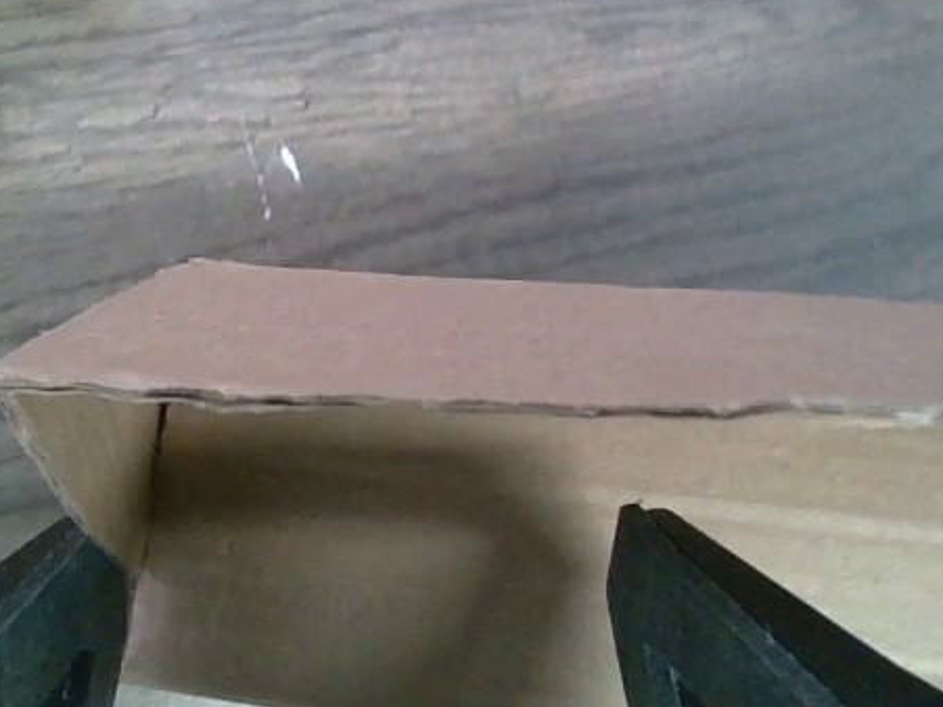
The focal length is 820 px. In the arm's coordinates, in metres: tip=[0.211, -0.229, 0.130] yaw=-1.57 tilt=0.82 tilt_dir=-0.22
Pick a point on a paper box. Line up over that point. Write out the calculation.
Paper box: pixel (329, 536)
Spot straight below the gripper: (334, 563)
Gap right in the image ≈ 0.000 m
Gap up in the image ≈ 0.003 m
Image right, in the arm's axes = (cos(yaw), sin(yaw)) = (cos(-1.57), sin(-1.57)) = (0.001, -1.000)
Image up, in the arm's axes = (-sin(yaw), cos(yaw)) = (1.000, 0.001)
Move = gap right · image right + gap up · image up = 0.000 · (0.001, -1.000) + 0.003 · (1.000, 0.001) = (0.003, 0.000) m
New position = tip + move = (0.211, -0.229) + (0.003, 0.000) = (0.214, -0.229) m
Distance to move = √(0.003² + 0.000²) = 0.003 m
Already lined up (within 0.02 m)? 0.003 < 0.02, so yes
